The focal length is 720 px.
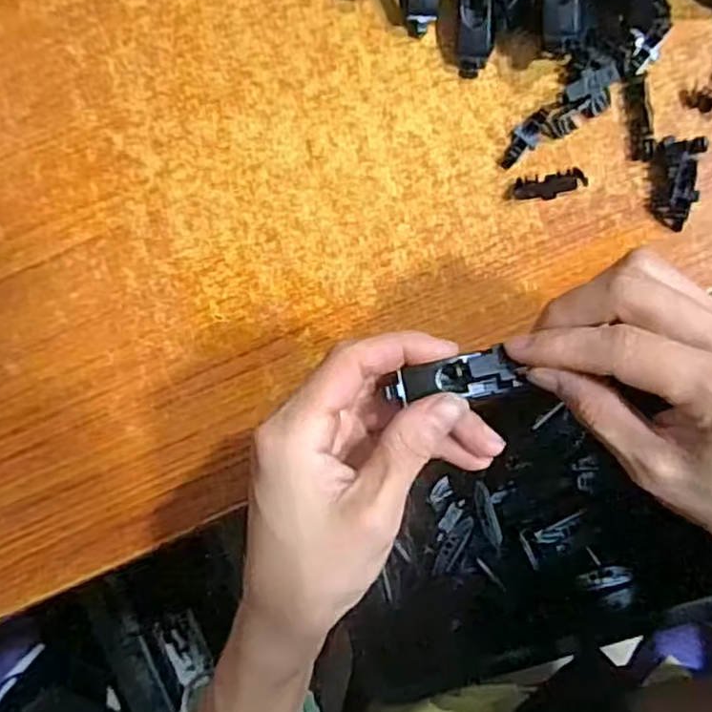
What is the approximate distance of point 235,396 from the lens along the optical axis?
367 millimetres

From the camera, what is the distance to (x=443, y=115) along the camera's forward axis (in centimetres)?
36.5

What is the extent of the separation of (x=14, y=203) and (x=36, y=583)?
0.191 m

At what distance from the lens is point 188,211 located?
382mm

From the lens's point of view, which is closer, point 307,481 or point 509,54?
point 307,481

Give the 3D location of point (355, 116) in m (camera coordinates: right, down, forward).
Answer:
(0.001, -0.121, 0.373)

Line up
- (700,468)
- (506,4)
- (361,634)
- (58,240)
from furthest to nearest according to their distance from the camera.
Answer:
(361,634) > (58,240) > (506,4) > (700,468)

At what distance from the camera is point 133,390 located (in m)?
0.374

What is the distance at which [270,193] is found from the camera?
1.233 ft

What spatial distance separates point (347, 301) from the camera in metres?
0.362

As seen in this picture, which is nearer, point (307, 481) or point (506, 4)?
point (307, 481)

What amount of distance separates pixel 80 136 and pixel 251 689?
28.6 centimetres

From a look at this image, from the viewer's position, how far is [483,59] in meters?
0.359

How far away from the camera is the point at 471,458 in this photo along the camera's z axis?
28.3 cm

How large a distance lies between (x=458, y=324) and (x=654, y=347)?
5.42 inches

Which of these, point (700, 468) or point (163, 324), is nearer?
point (700, 468)

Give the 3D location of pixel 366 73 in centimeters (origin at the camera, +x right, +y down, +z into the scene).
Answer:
(0.7, -14.4, 37.5)

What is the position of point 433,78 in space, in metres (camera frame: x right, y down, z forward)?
(0.041, -0.141, 0.369)

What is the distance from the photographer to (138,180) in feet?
1.272

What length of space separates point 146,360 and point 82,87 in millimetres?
148

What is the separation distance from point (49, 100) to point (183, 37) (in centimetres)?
7.7

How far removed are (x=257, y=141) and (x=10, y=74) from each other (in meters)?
0.137

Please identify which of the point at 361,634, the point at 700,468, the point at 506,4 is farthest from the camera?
the point at 361,634
